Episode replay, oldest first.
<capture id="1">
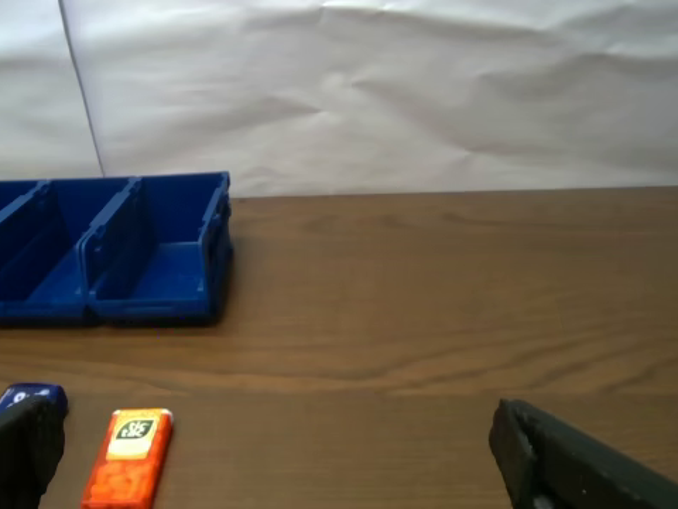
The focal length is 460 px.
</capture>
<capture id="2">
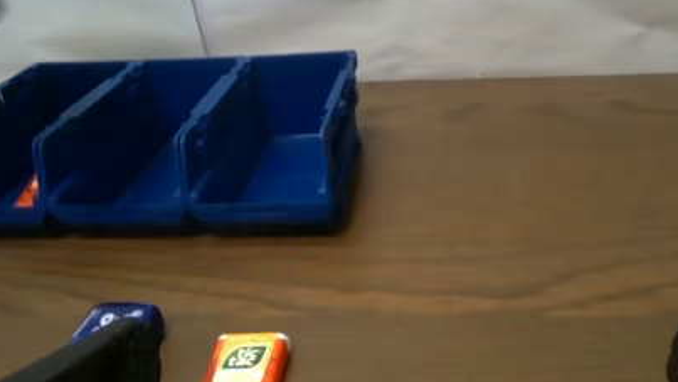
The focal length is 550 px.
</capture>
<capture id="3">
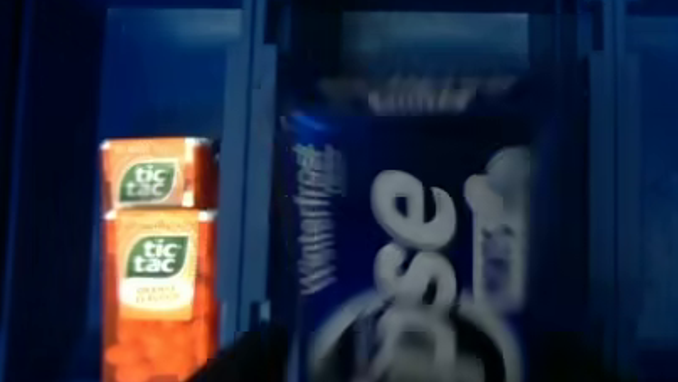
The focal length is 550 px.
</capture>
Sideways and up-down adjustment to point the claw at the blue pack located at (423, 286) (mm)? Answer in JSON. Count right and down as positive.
{"right_mm": 0, "down_mm": -14}
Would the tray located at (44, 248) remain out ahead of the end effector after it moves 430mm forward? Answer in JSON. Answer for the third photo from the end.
{"estimate": false}
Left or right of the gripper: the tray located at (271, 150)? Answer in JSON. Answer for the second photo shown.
{"estimate": "left"}
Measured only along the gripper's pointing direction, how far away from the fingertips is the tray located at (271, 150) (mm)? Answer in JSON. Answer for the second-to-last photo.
{"estimate_mm": 342}
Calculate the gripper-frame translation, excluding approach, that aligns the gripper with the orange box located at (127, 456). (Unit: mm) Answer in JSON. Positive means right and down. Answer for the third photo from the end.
{"right_mm": -93, "down_mm": 157}
